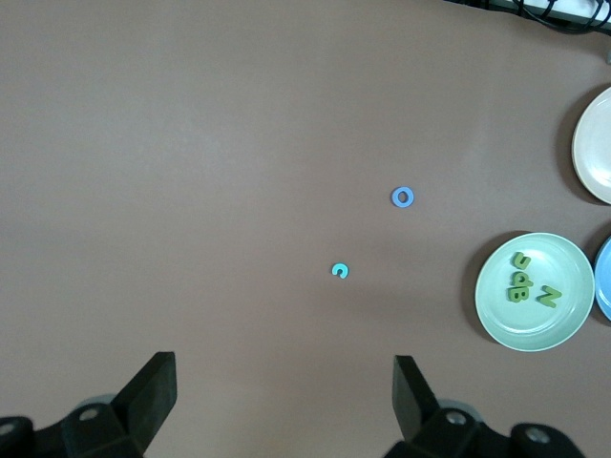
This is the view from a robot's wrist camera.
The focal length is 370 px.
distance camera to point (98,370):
23.9 in
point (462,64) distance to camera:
22.7 in
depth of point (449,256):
23.9 in
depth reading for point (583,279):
23.3 in
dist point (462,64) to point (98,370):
30.2 in
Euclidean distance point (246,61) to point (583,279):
25.1 in
